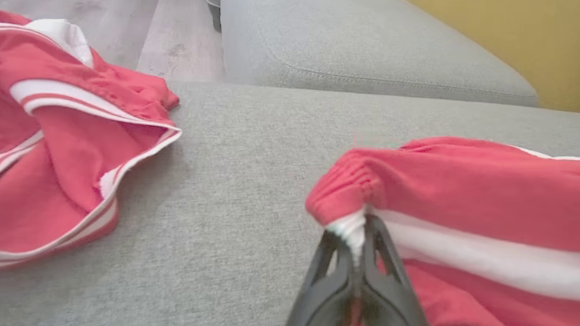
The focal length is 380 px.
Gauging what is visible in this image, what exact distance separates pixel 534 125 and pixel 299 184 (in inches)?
12.67

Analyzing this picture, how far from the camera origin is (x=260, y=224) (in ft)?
0.68

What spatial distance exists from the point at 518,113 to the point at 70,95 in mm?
447

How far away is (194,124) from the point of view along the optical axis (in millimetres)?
294

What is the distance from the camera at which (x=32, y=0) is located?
5.672 ft

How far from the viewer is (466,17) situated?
100.3cm

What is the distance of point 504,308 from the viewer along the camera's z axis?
11.9cm

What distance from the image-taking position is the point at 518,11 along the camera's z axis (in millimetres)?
819

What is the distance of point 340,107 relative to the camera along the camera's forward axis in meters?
0.36

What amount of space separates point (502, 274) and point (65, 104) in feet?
0.73

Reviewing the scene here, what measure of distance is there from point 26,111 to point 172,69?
1.20 m

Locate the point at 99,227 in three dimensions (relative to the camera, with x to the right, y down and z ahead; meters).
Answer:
(-0.087, 0.030, 0.186)

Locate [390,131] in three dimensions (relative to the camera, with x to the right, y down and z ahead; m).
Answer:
(0.087, -0.028, 0.323)

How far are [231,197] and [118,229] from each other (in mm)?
58

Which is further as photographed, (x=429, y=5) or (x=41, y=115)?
(x=429, y=5)

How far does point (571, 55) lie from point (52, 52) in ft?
2.73

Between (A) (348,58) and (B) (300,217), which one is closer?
(B) (300,217)

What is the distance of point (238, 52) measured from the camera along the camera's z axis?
2.553 feet

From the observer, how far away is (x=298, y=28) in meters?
0.68

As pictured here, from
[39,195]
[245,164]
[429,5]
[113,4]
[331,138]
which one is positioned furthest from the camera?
[113,4]

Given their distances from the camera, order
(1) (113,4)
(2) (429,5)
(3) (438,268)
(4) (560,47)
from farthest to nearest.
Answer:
(1) (113,4) > (2) (429,5) > (4) (560,47) > (3) (438,268)

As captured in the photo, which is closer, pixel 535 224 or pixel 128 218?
pixel 535 224

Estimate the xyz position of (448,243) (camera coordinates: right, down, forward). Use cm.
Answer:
(5.3, 2.7, 11.8)
